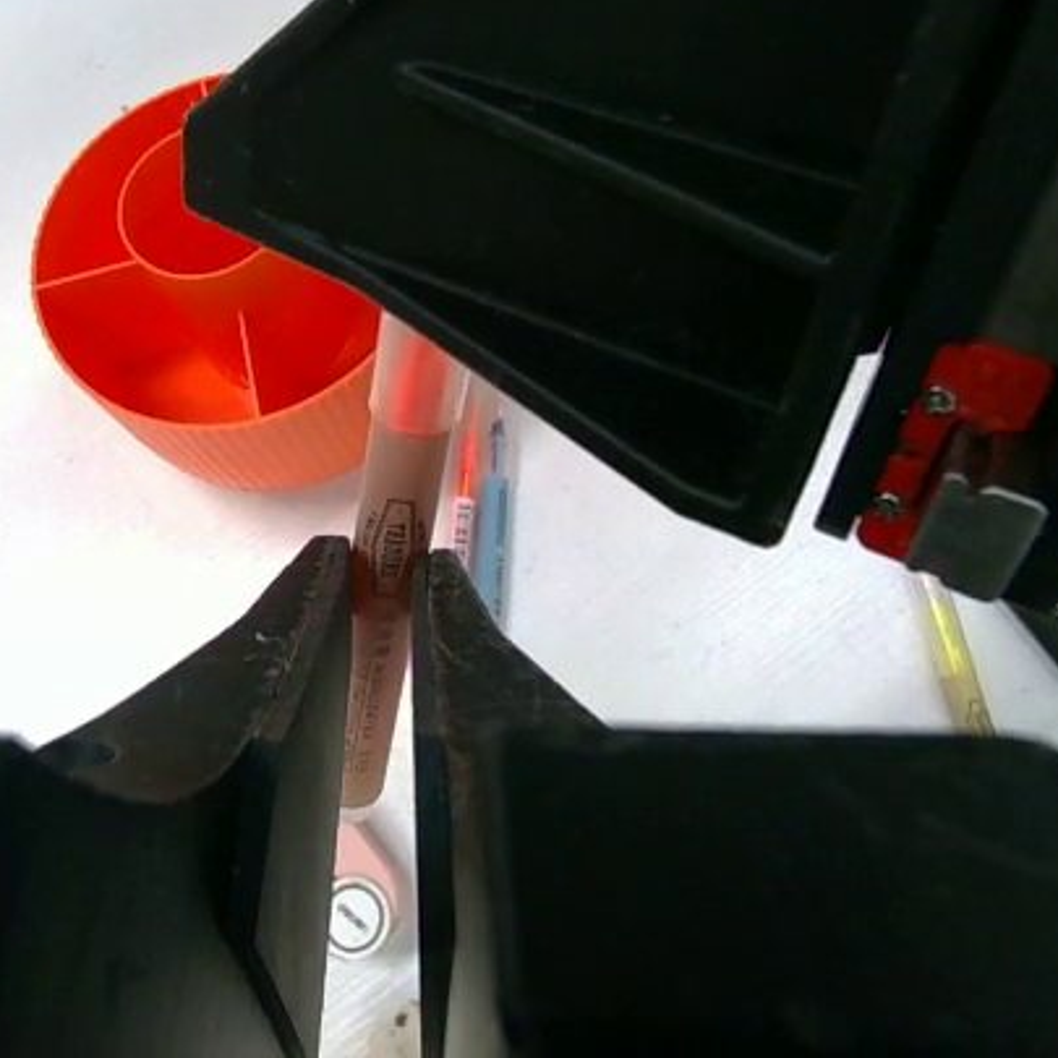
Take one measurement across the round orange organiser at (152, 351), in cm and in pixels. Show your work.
True span ≈ 15.3 cm
Edges: (88, 147), (318, 480)
Span in the image = sqrt((318 - 88)^2 + (480 - 147)^2) = 405 px
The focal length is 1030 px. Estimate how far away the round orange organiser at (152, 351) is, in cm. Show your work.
Depth = focal length * true span / span in the image = 1030 * 15.3 / 405 = 38.9 cm
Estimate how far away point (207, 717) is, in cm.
8.4
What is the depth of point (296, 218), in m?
0.11
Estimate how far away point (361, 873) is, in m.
0.35
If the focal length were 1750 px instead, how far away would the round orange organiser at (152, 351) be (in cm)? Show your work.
Depth = focal length * true span / span in the image = 1750 * 15.3 / 405 = 66.1 cm
